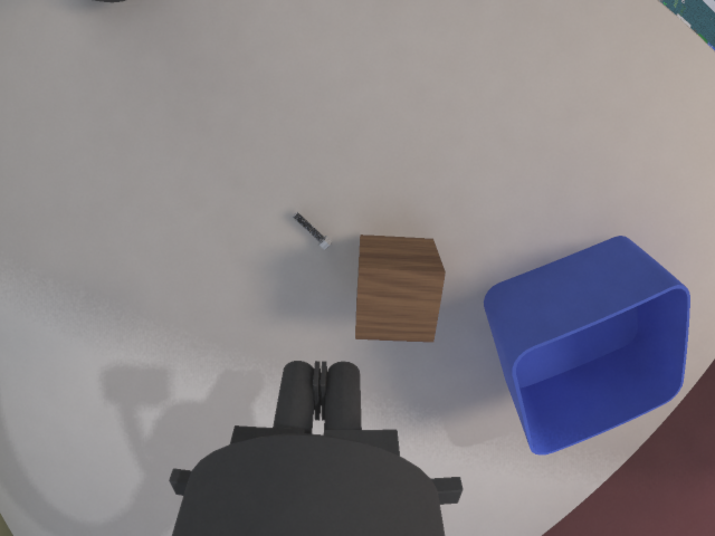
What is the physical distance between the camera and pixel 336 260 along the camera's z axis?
0.278 m

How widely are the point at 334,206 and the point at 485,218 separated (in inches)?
3.76

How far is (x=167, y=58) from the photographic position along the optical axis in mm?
219

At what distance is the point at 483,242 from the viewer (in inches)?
10.63

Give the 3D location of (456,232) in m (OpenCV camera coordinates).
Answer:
(0.063, -0.022, 0.267)

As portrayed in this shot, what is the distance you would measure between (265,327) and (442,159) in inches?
6.68

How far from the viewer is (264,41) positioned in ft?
0.709

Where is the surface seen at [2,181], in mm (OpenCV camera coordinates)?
(-279, -69, 251)

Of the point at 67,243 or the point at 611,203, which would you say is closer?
the point at 611,203

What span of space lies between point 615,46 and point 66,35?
35.2 cm

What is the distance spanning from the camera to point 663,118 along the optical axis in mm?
226

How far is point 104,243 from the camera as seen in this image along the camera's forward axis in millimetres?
275

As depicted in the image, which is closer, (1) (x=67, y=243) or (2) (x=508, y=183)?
(2) (x=508, y=183)

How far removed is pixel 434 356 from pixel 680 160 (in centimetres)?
23.6

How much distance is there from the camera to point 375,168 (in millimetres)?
250

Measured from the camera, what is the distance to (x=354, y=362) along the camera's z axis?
316 millimetres

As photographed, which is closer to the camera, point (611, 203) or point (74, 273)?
point (611, 203)
